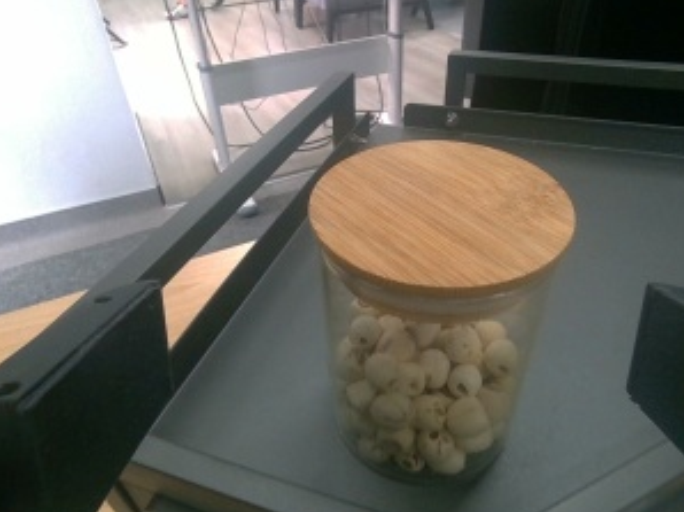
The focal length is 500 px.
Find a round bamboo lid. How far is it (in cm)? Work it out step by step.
Location: (441, 216)
Edge pixels: (311, 218), (572, 218)
Size in pixels = 572 - 311 = 261 px
Real size: about 5.9 cm
Depth = focal length * real size / size in pixels = 500 * 5.9 / 261 = 11.3 cm
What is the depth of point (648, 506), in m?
0.121
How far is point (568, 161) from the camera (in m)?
0.288
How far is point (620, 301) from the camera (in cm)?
19.9
